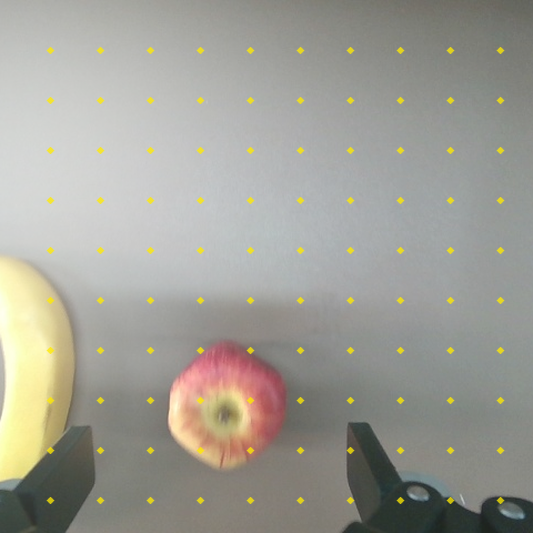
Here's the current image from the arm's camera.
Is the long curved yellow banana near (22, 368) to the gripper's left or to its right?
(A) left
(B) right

A

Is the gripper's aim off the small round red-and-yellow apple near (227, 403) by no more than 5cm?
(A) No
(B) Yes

B

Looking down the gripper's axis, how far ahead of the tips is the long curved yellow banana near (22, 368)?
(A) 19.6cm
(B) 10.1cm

B

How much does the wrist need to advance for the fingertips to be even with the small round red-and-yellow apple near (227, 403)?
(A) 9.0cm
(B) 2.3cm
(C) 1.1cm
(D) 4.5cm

A

